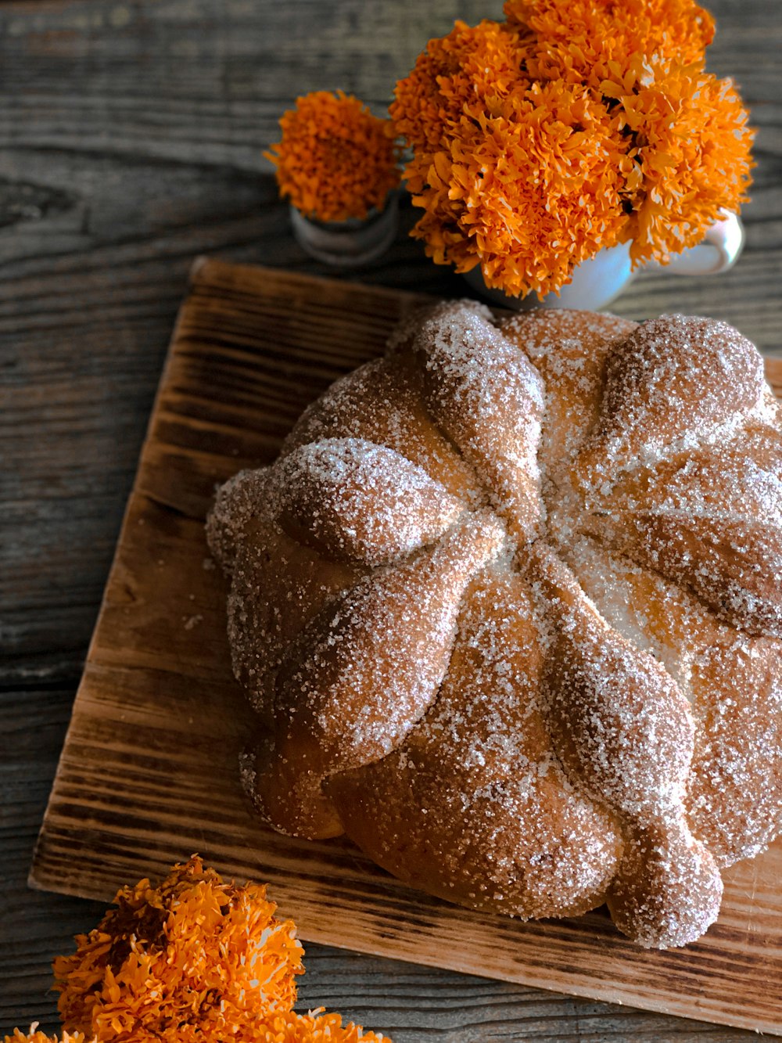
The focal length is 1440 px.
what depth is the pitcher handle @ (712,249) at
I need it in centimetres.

60.0 centimetres

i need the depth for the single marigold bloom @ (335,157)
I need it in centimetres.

61.1 centimetres

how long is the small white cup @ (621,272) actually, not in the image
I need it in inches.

4.4 inches

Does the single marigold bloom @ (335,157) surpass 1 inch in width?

Yes

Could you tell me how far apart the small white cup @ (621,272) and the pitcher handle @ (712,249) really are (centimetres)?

3.9 centimetres

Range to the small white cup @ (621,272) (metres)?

0.603 metres

